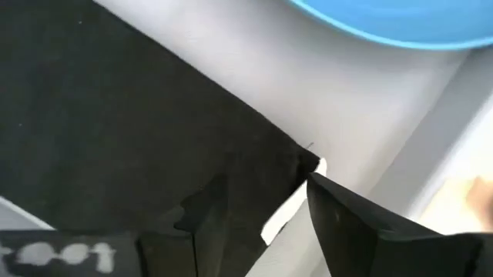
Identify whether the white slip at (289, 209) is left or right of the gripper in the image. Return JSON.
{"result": "right"}

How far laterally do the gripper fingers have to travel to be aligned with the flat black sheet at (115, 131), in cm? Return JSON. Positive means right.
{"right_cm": -9}

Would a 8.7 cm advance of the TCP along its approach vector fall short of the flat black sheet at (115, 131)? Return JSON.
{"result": false}

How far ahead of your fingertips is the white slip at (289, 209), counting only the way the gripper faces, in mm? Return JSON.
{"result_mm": 15}

